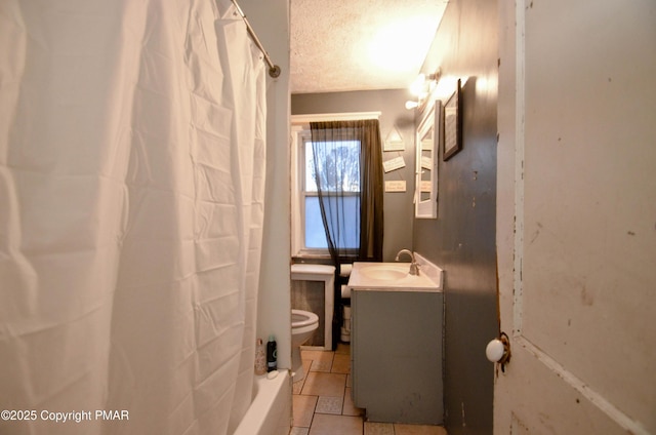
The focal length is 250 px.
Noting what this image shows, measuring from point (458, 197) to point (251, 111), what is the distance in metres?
1.08

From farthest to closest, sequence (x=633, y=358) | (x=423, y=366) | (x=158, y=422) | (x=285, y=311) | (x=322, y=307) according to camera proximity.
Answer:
(x=322, y=307) → (x=423, y=366) → (x=285, y=311) → (x=158, y=422) → (x=633, y=358)

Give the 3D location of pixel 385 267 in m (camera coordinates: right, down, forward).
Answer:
(0.52, 0.45, 2.26)

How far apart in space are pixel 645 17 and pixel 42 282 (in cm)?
91

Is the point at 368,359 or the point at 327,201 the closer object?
the point at 368,359

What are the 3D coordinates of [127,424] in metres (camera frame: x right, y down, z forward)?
(-0.44, 0.45, 0.55)

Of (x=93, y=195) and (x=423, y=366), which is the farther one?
(x=423, y=366)

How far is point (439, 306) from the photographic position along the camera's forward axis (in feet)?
5.08

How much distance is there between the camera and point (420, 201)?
2102 millimetres

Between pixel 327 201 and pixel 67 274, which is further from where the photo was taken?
pixel 327 201

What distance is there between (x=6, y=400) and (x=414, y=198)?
2.45 metres

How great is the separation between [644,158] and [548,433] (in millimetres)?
484

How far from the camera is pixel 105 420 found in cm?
50

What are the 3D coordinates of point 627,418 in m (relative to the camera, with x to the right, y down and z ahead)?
(0.39, 0.26, 0.33)

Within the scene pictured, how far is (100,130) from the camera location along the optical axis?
0.45 meters

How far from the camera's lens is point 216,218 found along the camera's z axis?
2.66ft

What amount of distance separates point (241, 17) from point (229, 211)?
72 centimetres

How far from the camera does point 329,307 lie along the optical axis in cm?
242

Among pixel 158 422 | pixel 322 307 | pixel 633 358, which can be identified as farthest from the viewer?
pixel 322 307

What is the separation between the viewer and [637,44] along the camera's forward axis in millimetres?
316

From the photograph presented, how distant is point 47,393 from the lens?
398 millimetres

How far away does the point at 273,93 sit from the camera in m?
1.30

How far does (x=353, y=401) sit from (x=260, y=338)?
807mm
